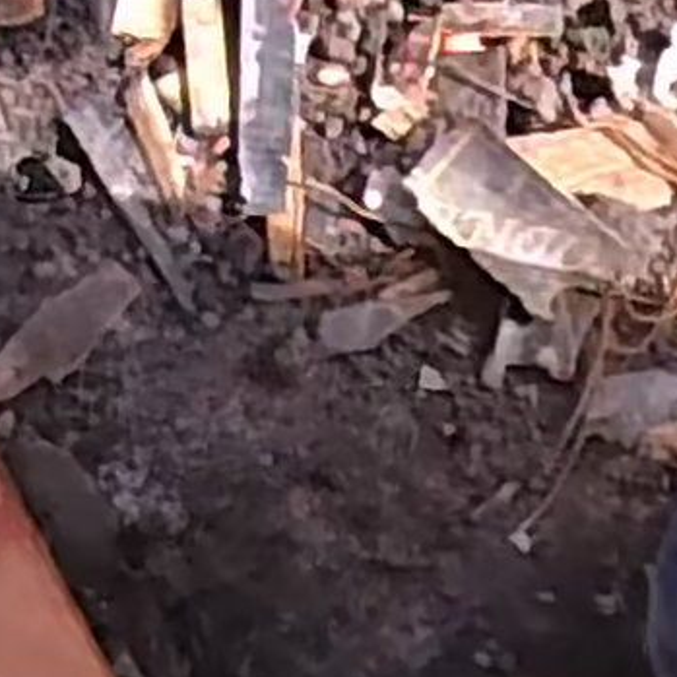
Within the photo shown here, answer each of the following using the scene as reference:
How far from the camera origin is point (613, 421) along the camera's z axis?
1.745 feet

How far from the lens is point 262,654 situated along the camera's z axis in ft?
1.55

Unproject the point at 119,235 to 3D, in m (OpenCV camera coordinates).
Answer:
(-0.079, -0.037, 0.501)

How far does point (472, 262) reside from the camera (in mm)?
526

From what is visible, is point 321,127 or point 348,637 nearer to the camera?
point 348,637

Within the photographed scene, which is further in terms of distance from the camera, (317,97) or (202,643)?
(317,97)

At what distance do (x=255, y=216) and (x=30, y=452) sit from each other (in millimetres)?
122

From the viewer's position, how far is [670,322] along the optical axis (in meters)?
0.55

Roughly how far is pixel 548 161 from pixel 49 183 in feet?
0.62

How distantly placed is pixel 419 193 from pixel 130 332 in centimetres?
11.9

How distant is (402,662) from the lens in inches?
19.09

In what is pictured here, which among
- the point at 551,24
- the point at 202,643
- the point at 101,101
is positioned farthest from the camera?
the point at 551,24

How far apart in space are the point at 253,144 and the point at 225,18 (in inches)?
2.12

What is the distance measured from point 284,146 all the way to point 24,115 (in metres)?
0.10

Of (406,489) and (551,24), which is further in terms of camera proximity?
(551,24)

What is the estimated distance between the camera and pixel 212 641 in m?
0.47

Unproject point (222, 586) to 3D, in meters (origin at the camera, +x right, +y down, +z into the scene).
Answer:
(-0.038, 0.080, 0.470)

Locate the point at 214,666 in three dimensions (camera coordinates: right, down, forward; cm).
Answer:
(-4.0, 10.4, 46.4)

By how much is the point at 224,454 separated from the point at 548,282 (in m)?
0.14

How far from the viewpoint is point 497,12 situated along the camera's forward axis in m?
0.56

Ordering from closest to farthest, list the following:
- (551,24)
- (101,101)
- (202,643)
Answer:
(202,643), (101,101), (551,24)

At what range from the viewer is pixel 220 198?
519 mm

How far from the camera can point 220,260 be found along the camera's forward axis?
20.29 inches
